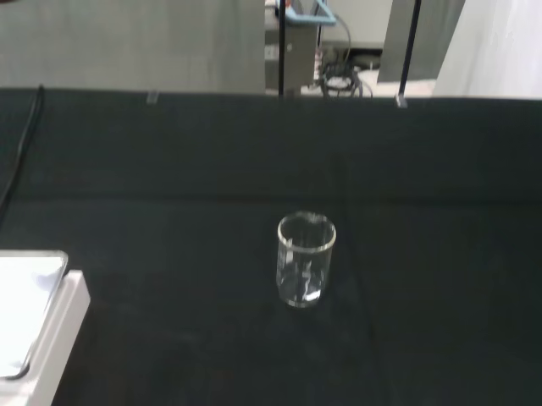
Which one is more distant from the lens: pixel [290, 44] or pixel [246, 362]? pixel [290, 44]
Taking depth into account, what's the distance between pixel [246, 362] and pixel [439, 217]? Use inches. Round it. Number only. 15
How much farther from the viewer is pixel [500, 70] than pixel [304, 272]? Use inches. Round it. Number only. 34
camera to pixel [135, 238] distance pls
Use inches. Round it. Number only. 29
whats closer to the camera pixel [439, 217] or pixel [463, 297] pixel [463, 297]
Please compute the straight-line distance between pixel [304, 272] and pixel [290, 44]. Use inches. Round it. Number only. 67
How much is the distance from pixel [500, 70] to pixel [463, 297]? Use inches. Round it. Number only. 41
